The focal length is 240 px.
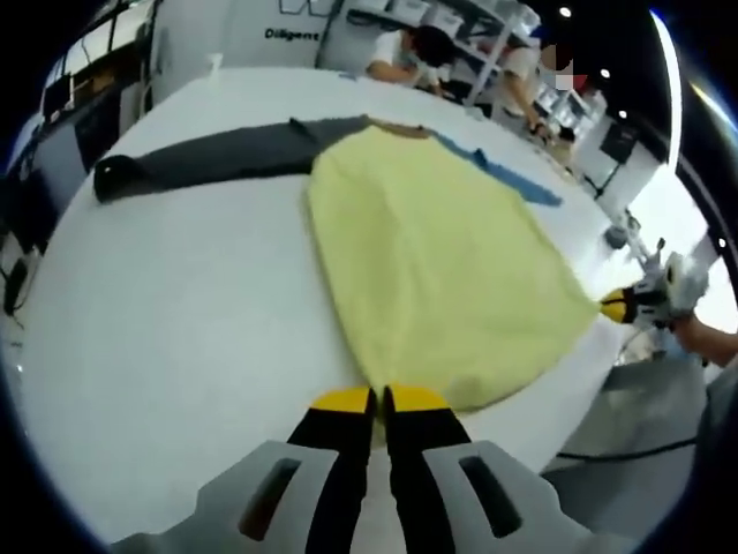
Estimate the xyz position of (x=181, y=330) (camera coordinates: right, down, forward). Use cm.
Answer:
(-13.3, 3.6, 12.8)

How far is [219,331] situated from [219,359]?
0.066 ft

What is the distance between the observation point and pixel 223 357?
0.429 ft

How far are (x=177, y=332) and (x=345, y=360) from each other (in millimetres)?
122

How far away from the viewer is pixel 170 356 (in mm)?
114

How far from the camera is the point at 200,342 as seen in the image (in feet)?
0.424

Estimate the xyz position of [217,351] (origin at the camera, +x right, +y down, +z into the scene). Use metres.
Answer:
(-0.102, 0.047, 0.131)

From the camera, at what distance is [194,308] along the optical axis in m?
0.141

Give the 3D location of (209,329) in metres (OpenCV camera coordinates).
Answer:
(-0.113, 0.035, 0.138)

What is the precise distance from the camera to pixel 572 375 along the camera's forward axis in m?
0.219

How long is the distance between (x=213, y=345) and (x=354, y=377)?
0.319 ft

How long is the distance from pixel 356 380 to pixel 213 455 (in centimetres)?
10.7

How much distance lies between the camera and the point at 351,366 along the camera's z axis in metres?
0.157

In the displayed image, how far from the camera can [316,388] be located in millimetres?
141

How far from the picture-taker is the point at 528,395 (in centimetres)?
18.2

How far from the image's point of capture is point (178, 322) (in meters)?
0.130
